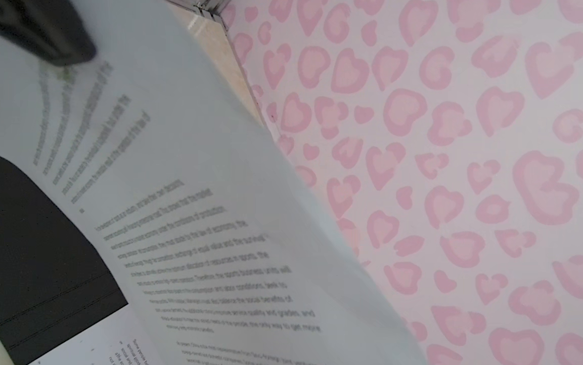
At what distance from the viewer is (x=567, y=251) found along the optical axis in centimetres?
44.9

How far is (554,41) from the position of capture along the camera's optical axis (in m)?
0.450

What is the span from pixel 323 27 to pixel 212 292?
1.996 feet

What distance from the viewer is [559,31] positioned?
44.7 cm

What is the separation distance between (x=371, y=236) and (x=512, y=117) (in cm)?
28.0

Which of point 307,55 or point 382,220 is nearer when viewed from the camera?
point 382,220

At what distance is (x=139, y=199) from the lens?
0.370 feet

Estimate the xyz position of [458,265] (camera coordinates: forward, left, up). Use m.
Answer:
(0.530, -0.271, -0.127)

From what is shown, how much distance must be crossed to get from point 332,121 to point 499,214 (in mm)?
316

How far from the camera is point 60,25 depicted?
73 mm

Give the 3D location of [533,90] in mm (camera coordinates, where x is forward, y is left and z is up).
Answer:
(465, -337, 118)

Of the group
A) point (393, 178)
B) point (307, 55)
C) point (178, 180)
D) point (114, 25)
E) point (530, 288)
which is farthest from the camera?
point (307, 55)

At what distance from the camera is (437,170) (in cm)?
54.2

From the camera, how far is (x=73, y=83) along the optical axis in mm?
95

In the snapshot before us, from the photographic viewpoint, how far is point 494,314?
19.78 inches

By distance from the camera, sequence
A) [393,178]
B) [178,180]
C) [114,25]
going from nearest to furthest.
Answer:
[114,25]
[178,180]
[393,178]

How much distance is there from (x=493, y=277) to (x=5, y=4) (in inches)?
23.33

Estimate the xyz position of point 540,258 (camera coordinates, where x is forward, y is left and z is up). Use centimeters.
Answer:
(46.7, -36.0, -10.4)

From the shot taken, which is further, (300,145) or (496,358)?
(300,145)

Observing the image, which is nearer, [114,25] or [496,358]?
[114,25]

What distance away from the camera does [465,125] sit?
51.6 centimetres

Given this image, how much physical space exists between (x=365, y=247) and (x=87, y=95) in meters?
0.574

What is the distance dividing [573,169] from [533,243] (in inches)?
4.23
